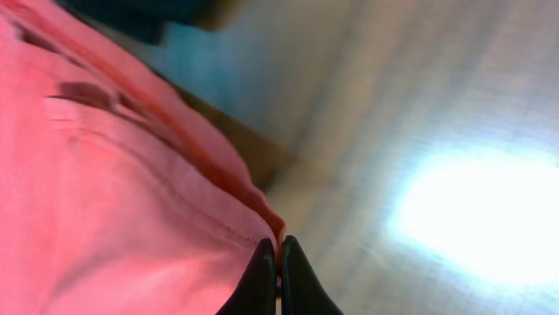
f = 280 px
Is distance camera to the spot at column 366, row 250 smaller than 8 cm? Return a boolean.
false
Tell me how far it is between the spot at column 248, row 144 and the spot at column 534, row 276. Measure in centimeters. A rough figure will do. Answer in a sentence.
The direct distance between the spot at column 248, row 144 and the spot at column 534, row 276 works out to 15 cm.
How far back from the lens is the spot at column 534, row 276 in centimeters? A rough figure will do. Answer in a sentence.
The distance from the camera to the spot at column 534, row 276 is 13 cm.
Looking at this photo, what's the depth of the spot at column 499, row 43 in centimeters? A rough figure will do. Answer in a sentence.
The scene depth at the spot at column 499, row 43 is 11 cm.
What depth would a depth sensor at the camera report for the spot at column 524, row 116 in centimeters? A rough figure will do. Answer in a sentence.
The scene depth at the spot at column 524, row 116 is 11 cm.
